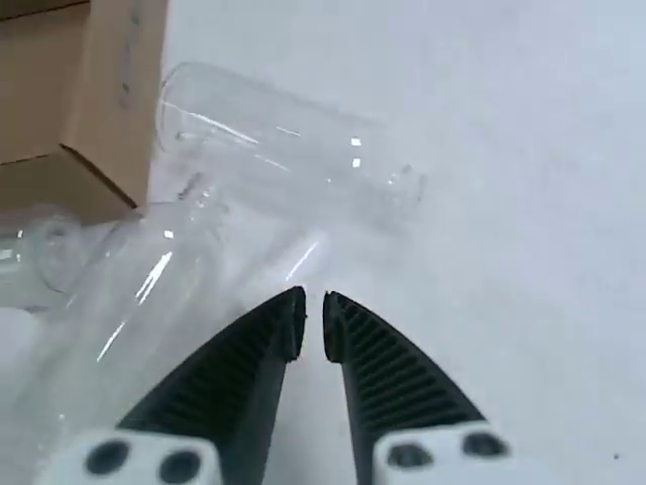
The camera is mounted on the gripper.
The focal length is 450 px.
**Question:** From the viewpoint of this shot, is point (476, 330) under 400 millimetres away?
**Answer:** Yes

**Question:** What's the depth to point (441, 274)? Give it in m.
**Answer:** 0.180 metres

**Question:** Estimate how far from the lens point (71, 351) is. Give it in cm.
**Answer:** 18.8 centimetres

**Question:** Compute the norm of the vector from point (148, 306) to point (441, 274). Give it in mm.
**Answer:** 122 millimetres

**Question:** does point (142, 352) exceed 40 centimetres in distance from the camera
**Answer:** No

